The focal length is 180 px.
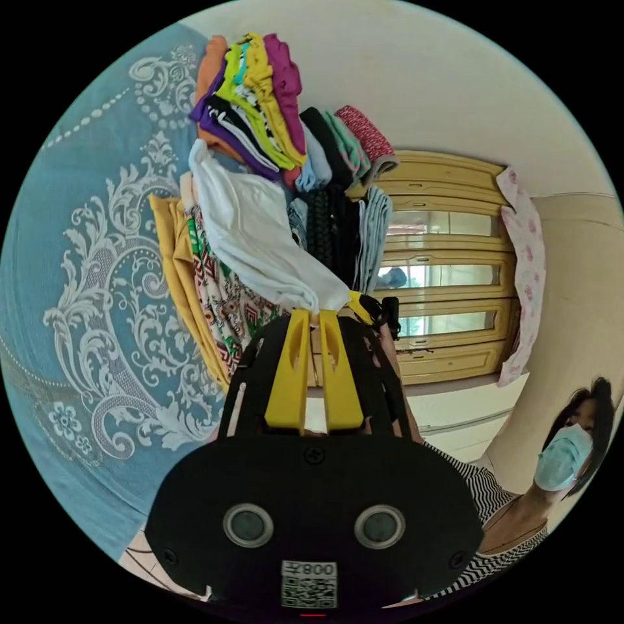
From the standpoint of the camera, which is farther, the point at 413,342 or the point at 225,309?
the point at 413,342

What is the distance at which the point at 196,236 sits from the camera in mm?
240

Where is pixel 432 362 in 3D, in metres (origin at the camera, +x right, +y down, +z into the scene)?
(1.208, 0.449, 1.584)

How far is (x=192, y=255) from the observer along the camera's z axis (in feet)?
0.804

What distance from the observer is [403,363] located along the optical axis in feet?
5.378

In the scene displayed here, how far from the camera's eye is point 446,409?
1588 millimetres

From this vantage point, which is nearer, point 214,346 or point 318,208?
point 214,346

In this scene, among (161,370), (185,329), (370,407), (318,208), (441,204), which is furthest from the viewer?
(441,204)

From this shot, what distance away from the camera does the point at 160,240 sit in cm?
21.2

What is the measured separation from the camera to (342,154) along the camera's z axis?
655 millimetres

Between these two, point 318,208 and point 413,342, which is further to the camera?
point 413,342

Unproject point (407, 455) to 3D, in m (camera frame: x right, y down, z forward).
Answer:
(0.031, 0.045, 0.044)

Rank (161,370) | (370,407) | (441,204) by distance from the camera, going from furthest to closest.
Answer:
(441,204), (161,370), (370,407)

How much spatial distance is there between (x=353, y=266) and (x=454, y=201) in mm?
1497

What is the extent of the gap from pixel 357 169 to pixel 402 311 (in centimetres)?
125.8

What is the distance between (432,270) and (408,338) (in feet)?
2.230

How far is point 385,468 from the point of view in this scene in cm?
4.2

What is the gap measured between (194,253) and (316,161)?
77.3 cm

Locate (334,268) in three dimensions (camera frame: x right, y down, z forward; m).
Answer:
(0.091, -0.210, 0.762)

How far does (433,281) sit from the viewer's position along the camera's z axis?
1.472 metres

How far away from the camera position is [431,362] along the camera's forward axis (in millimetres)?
1588

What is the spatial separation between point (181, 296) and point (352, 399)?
1.017ft

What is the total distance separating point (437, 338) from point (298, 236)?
5.223 feet
